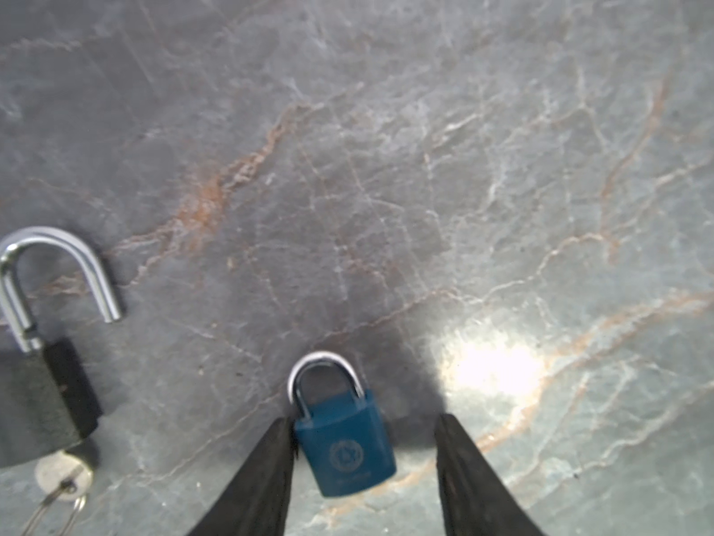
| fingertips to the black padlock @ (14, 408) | left 9.7 centimetres / up 1.6 centimetres / back 0.1 centimetres |
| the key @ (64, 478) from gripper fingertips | 9.4 centimetres |
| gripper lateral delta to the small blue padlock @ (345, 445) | left 0.3 centimetres |
